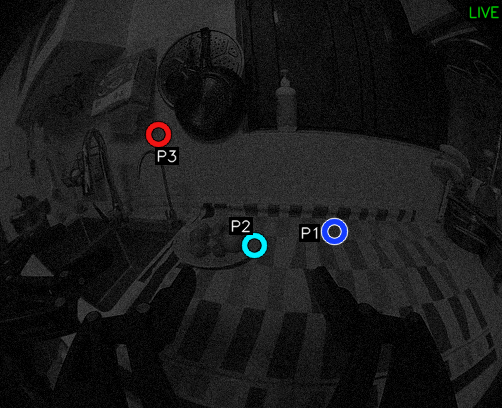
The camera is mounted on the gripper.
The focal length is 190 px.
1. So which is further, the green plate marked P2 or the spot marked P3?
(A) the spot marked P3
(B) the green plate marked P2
(A)
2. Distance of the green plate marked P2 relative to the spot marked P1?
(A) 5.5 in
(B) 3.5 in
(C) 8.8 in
(C)
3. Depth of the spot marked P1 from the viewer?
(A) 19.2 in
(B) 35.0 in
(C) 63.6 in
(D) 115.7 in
(A)
